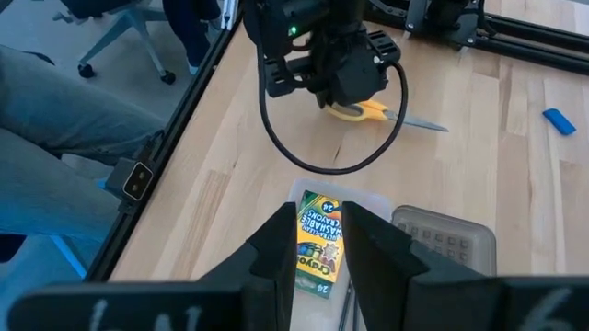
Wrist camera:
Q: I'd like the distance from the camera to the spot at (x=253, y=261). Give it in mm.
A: Estimated at 63mm.
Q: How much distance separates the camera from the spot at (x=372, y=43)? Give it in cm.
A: Maybe 37.0cm.
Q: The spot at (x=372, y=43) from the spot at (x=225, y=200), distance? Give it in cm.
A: roughly 28.3cm
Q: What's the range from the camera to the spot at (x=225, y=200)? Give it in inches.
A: Estimated at 16.3in.
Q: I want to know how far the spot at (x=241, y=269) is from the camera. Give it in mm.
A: Around 59mm.
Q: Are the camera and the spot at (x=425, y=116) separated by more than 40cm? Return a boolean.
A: True
